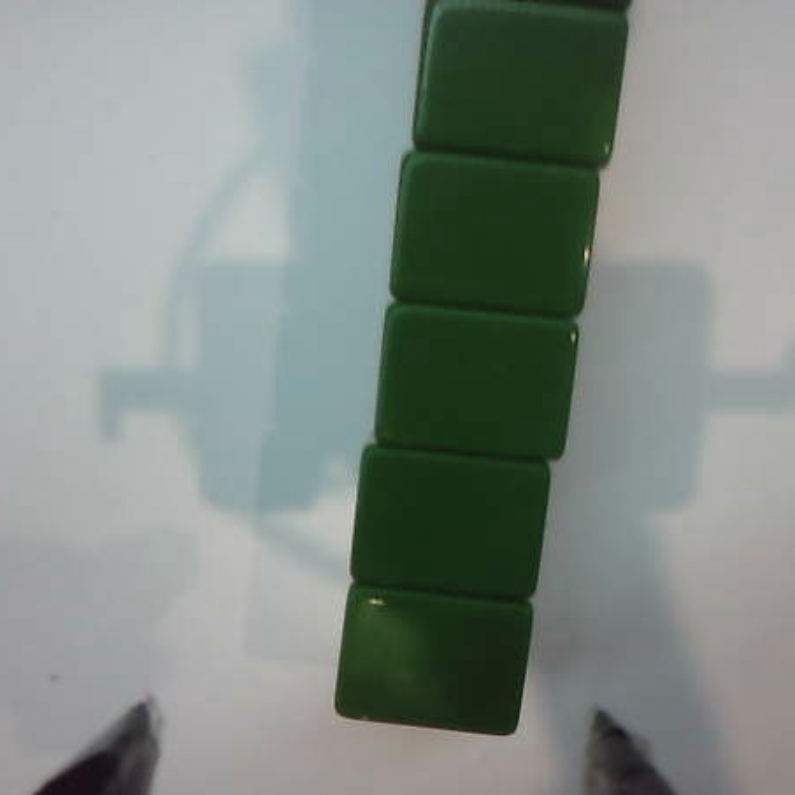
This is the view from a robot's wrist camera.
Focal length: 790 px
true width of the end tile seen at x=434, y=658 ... 1.7 inches
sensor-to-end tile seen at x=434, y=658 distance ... 7.3 inches
